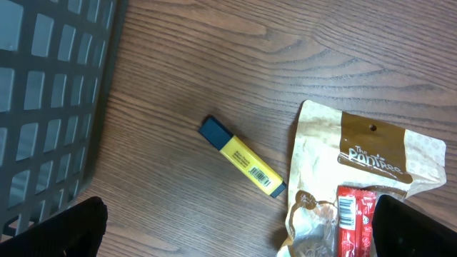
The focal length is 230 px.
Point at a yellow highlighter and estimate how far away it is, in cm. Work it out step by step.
Position in the image: (241, 157)
Edge pixels: (203, 121), (281, 192)
Apparent span = sqrt((281 - 203)^2 + (192 - 121)^2) = 105 px
Real span: about 11.6 cm
Distance from the camera = focal length * real span / apparent span = 230 * 11.6 / 105 = 25.4 cm
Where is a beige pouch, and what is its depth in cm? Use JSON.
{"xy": [371, 154], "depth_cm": 22.8}
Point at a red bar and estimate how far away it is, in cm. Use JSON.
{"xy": [354, 221], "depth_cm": 22.9}
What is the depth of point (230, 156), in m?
0.26
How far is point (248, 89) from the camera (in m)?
0.26
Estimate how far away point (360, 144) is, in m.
0.23
